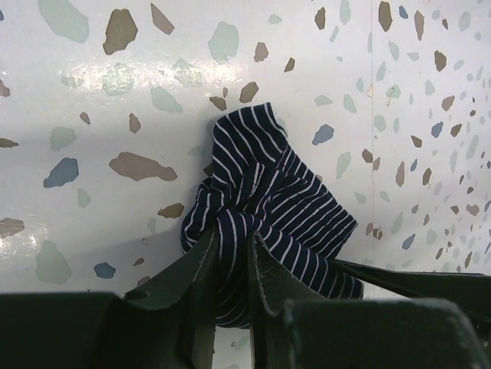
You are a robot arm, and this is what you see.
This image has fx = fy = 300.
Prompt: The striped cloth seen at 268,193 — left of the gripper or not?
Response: No.

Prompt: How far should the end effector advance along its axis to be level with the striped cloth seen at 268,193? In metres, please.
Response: 0.025m.

